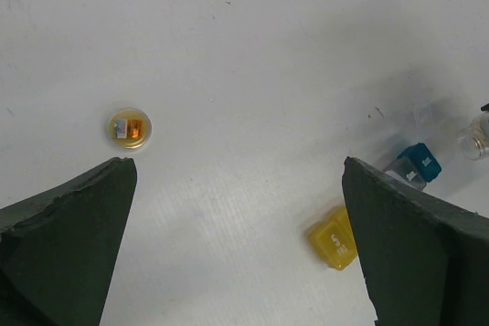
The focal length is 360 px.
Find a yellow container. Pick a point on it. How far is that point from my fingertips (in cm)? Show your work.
Where the fingertips would meet: pixel (236, 164), depth ≈ 14.9 cm
Yellow container: pixel (332, 241), depth ≈ 33.6 cm
Forward = object depth - fingertip depth = 33.6 - 14.9 = 18.7 cm
Right of the fingertips ≈ 9.0 cm
Down from the fingertips ≈ 9.5 cm
Total distance = √(forward² + right² + down²) = √(18.7² + 9.0² + 9.5²) = 22.8 cm
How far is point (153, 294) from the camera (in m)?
0.304
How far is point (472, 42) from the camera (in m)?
0.496
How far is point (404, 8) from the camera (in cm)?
47.9
